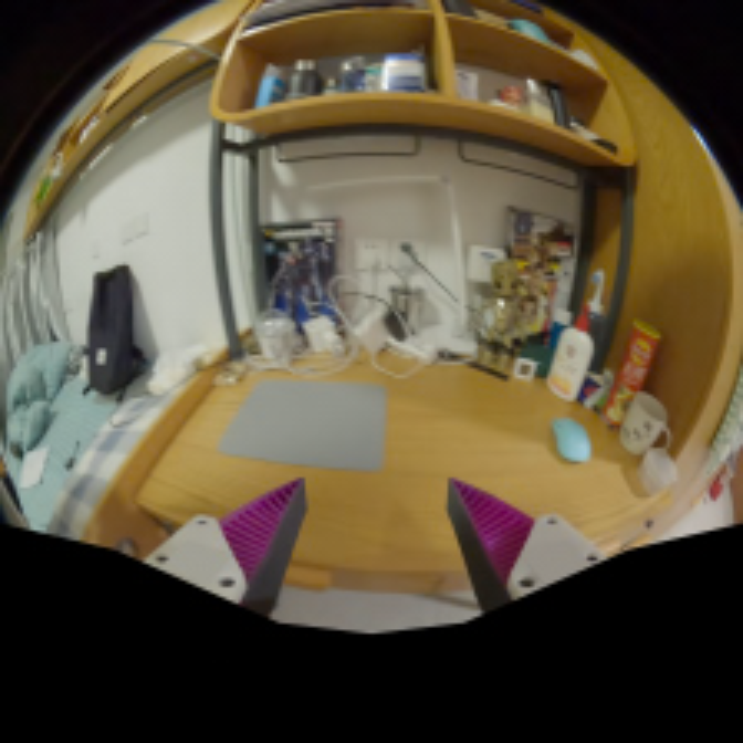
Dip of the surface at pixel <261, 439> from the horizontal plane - 1 deg
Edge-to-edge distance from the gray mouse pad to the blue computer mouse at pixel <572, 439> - 28.4 cm
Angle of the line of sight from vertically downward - 58 deg
